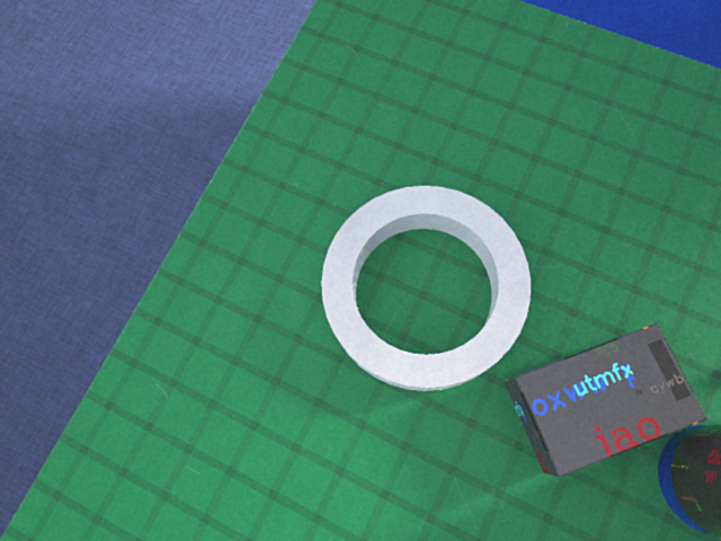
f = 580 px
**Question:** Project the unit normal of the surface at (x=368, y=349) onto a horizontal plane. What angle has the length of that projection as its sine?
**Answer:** ~0°.

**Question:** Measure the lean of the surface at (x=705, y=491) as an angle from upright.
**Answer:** ~0°.

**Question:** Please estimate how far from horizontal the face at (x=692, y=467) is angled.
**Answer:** ~90°.

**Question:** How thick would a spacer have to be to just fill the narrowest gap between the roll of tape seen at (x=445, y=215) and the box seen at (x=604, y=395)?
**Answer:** ~0.4 in.

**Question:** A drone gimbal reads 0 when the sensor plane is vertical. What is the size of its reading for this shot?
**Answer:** ~74°.

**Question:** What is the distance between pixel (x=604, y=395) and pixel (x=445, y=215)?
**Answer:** ~4.7 in.

